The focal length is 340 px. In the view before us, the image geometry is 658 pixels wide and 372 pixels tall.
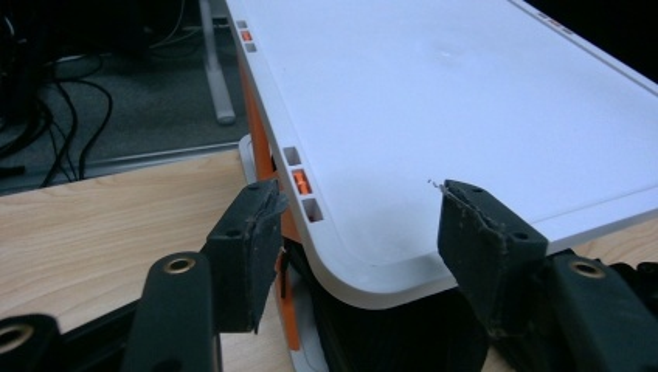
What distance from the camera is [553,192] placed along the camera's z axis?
145mm

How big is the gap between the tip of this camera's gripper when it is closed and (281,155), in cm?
4.0

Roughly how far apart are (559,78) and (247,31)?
19.2 centimetres

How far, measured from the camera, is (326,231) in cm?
11.4

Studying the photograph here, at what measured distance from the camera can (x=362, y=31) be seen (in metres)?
0.21

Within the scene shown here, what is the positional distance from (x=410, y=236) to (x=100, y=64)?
182.5 centimetres

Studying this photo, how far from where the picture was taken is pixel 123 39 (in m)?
1.30

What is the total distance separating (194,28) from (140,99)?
541 mm

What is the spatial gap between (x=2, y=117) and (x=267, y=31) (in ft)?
4.99

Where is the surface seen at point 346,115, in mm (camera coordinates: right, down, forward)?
(8, -33, 158)

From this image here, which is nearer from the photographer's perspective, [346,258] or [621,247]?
[346,258]

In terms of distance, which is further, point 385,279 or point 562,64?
point 562,64

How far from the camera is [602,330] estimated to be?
0.05 metres

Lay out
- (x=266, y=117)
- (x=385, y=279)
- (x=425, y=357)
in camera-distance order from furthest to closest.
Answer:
(x=425, y=357), (x=266, y=117), (x=385, y=279)

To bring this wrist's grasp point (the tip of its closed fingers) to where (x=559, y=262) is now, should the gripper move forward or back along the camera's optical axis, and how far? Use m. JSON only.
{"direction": "back", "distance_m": 0.049}

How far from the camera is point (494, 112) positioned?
0.18 m

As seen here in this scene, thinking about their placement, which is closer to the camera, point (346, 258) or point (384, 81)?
point (346, 258)

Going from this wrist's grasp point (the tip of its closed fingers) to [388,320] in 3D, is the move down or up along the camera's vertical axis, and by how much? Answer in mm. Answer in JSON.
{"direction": "down", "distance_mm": 70}

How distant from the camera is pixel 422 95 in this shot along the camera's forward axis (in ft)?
0.58

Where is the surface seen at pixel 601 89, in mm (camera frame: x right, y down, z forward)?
(167, -60, 206)

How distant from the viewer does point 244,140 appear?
36.3 centimetres

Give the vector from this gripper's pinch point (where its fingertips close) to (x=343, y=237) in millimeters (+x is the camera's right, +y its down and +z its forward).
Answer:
(-5, 10, 2)

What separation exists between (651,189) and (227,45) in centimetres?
186.0

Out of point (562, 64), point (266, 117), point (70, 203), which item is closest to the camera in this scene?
point (266, 117)

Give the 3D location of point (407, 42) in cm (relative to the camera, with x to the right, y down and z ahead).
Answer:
(4.9, -9.1, 21.2)

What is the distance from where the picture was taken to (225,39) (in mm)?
1769

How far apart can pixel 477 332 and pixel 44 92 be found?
68.88 inches
